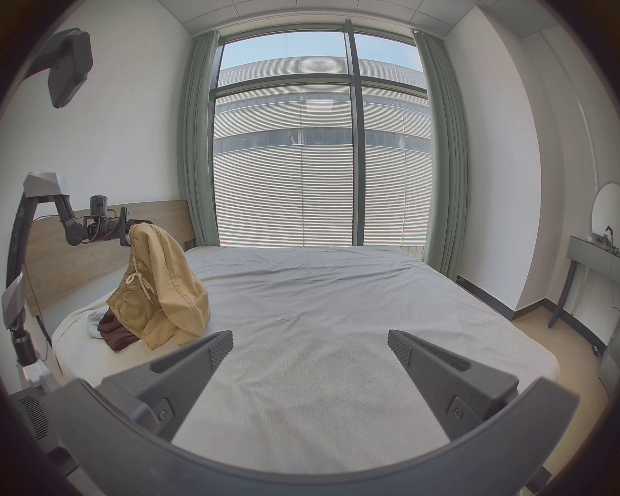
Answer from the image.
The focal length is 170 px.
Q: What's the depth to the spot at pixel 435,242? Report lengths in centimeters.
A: 133.8 centimeters
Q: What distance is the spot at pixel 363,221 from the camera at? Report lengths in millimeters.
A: 1450 millimeters
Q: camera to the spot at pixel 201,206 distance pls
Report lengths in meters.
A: 1.378 meters
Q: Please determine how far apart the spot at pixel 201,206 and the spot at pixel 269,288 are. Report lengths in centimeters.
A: 118.1 centimeters
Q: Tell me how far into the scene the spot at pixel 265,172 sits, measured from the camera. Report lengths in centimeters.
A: 147.9 centimeters
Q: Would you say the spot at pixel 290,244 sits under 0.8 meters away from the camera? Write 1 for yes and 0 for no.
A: 0
